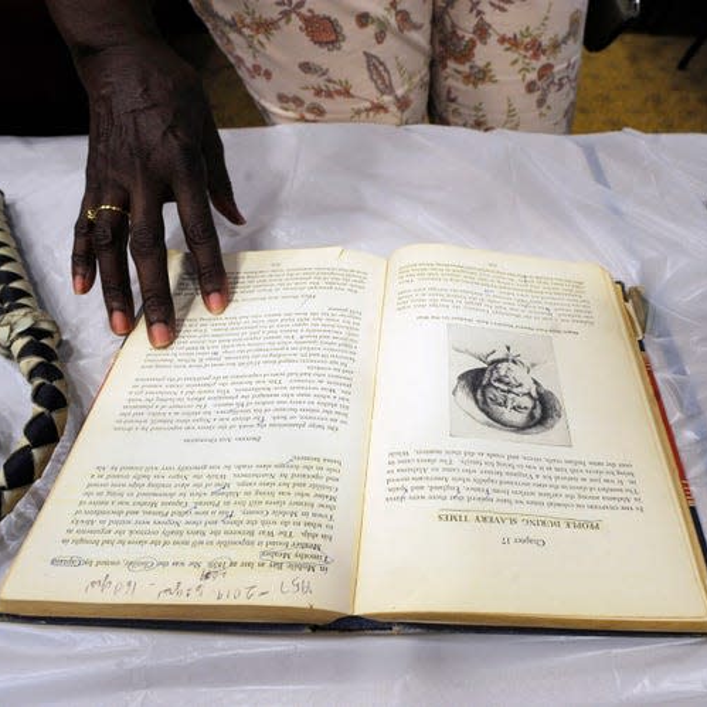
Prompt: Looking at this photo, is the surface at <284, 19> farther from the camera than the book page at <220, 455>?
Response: Yes.

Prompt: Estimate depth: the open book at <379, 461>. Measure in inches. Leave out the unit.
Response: 12.3

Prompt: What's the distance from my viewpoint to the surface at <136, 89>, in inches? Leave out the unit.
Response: 14.8

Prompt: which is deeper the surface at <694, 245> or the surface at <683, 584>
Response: surface at <694, 245>

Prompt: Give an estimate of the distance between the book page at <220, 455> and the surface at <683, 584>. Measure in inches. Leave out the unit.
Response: 8.4

